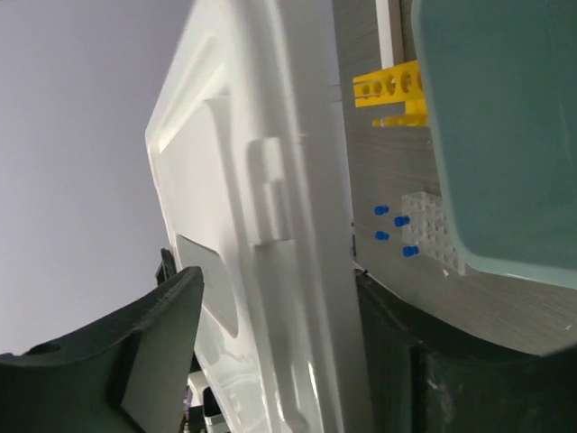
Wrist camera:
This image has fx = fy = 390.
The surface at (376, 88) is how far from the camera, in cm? 47.7
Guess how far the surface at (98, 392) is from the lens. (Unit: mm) 61
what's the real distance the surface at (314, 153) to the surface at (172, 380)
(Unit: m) 0.070
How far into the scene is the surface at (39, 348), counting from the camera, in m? 0.065
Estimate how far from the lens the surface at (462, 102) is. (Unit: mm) 290
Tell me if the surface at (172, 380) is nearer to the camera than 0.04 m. no
